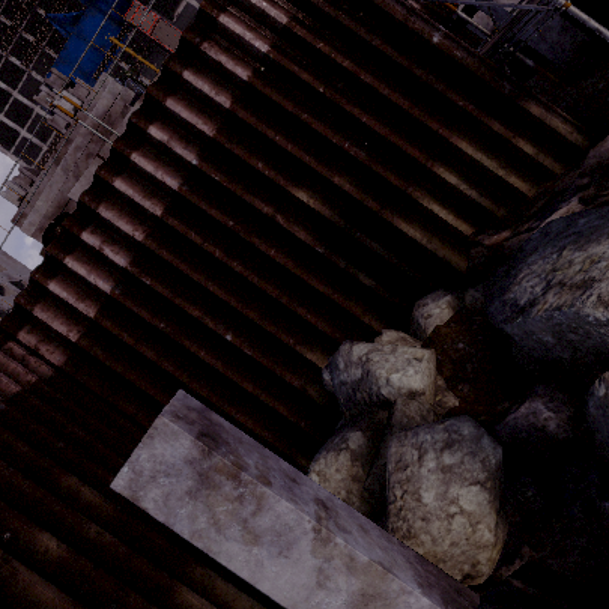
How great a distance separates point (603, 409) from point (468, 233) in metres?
4.11

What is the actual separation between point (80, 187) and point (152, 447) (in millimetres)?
6303

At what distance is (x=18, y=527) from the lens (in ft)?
15.2

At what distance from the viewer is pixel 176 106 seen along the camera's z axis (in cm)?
731

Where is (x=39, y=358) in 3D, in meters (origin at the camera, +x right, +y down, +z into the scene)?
(-4.48, 0.91, 7.77)

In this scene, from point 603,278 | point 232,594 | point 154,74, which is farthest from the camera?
point 154,74

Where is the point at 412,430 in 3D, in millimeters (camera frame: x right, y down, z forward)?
(930, 1109, 4344)

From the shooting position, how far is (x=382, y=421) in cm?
554

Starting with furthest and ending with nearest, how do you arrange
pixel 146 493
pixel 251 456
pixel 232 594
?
pixel 232 594
pixel 251 456
pixel 146 493

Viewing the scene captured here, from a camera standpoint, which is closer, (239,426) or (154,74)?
(239,426)

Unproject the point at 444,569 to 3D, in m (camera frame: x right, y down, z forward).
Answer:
(1.08, 2.09, 3.93)

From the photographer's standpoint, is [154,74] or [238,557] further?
[154,74]

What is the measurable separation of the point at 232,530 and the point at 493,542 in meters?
2.17

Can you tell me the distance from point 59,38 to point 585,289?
85.5 meters

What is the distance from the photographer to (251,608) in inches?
232

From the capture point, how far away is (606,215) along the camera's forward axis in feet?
16.9

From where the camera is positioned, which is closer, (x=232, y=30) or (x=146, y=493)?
(x=146, y=493)

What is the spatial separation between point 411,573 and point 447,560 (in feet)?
2.05

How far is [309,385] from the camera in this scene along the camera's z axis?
7885 mm

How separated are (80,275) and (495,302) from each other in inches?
241

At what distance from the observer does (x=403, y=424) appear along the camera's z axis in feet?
17.2

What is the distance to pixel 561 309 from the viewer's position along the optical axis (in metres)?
4.13

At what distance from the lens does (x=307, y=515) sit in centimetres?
319
